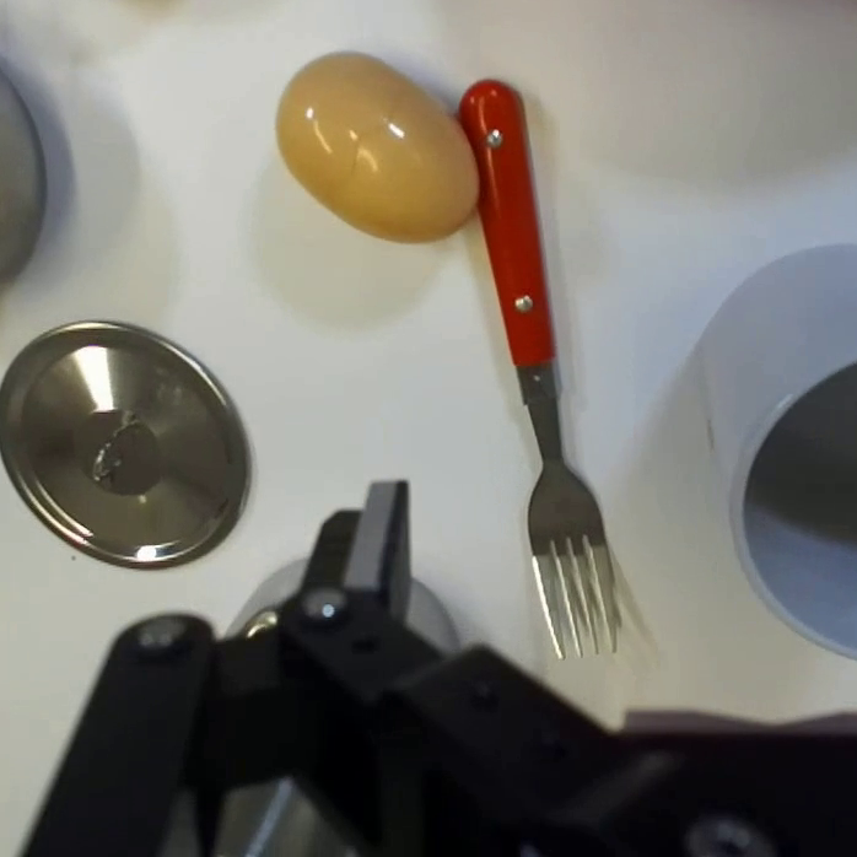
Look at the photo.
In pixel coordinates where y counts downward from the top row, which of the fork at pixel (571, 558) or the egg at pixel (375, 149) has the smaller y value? the egg
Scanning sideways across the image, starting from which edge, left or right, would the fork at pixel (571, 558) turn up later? left
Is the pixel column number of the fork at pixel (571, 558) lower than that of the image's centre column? no
